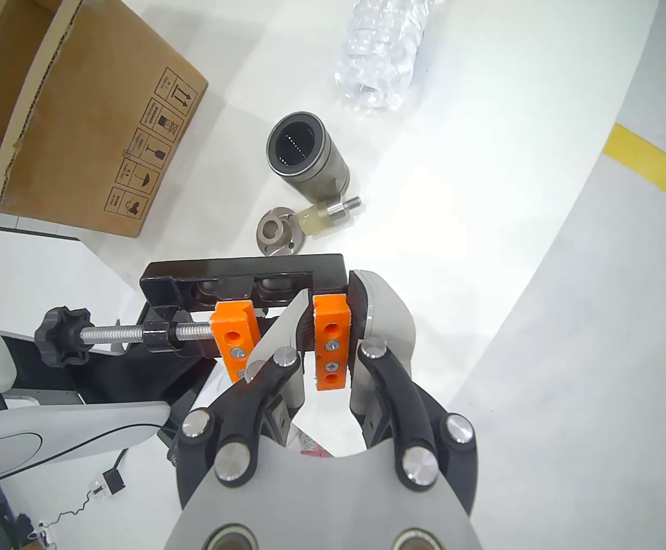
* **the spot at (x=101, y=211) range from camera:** 299 mm
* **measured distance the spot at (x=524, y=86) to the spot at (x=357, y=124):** 151 mm
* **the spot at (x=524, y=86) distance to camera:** 204 mm
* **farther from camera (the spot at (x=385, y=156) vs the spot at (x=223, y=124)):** The spot at (x=223, y=124)
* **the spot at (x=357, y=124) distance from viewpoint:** 251 mm
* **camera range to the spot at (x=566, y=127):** 194 mm
